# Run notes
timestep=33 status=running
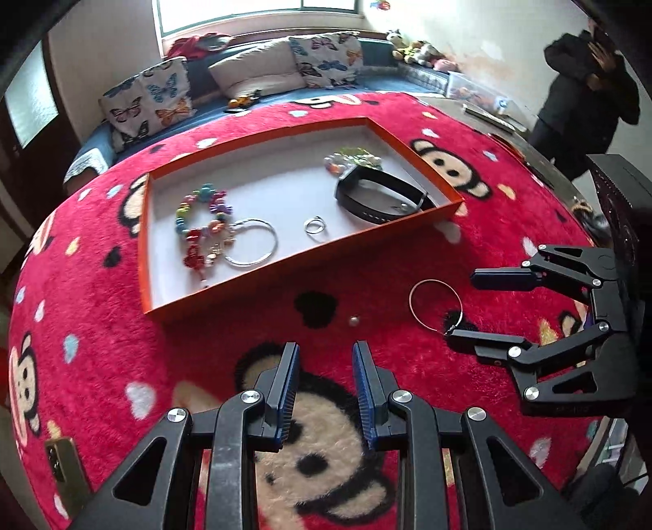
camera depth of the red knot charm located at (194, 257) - 0.184 m.
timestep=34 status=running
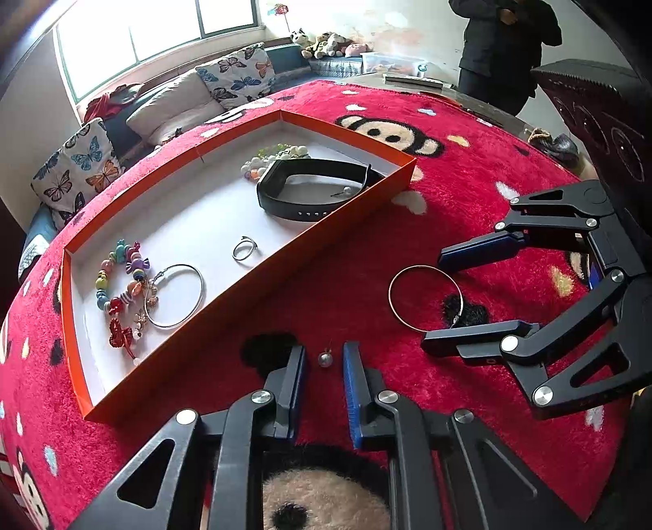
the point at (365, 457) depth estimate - 0.097 m.
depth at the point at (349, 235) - 0.173 m.
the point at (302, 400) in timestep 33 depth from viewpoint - 0.148 m.
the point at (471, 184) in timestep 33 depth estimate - 0.276 m.
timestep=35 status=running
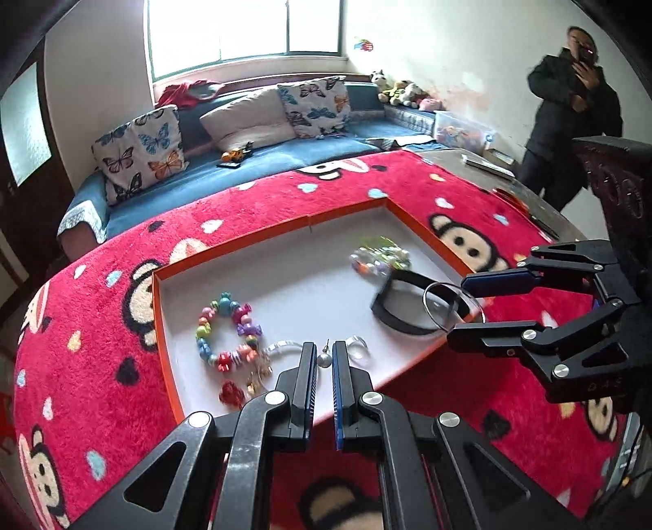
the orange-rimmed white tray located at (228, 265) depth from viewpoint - 0.256 m.
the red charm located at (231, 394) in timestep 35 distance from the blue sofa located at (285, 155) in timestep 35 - 1.386 m.
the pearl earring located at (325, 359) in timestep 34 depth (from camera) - 0.121 m.
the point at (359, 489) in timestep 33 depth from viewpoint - 0.118 m.
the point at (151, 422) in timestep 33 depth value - 0.127 m.
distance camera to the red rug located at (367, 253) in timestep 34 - 0.164 m.
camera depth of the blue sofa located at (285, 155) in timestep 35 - 1.280 m.
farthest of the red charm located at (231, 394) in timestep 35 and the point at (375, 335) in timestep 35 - The point at (375, 335) in timestep 35.
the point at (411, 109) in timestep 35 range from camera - 1.656 m.
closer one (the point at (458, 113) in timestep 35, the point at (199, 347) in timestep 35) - The point at (199, 347) in timestep 35.
